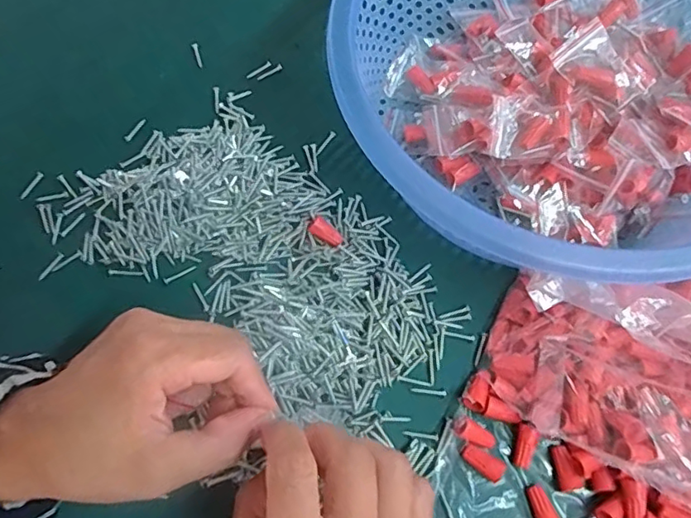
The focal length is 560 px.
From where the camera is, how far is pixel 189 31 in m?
0.430

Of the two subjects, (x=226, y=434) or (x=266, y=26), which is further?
(x=266, y=26)

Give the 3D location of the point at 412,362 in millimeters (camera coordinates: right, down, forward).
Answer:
(39, 59, 336)

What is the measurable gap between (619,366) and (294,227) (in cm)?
20.7

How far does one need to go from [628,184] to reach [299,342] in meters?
0.217

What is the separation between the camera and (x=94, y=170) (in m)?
0.376

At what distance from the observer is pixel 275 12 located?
437 mm

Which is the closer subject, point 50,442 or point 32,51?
point 50,442

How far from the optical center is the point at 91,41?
1.418 ft

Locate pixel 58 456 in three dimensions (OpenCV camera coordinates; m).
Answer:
(-0.120, 0.081, 0.246)

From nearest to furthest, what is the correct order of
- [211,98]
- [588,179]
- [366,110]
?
[366,110] → [588,179] → [211,98]

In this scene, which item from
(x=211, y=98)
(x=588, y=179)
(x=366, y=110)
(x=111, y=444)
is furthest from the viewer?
(x=211, y=98)

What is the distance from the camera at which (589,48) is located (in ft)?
1.156

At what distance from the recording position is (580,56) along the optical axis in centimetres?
34.8

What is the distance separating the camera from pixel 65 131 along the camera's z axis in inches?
15.50

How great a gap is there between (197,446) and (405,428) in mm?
124

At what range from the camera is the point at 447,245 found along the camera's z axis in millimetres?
365

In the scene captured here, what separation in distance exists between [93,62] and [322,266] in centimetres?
25.0

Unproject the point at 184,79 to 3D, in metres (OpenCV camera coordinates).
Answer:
(-0.121, -0.136, 0.407)

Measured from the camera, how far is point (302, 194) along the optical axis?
0.372 m

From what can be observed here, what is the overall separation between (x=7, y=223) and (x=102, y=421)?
7.82 inches

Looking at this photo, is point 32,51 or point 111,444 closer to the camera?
point 111,444

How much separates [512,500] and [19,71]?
0.456 metres
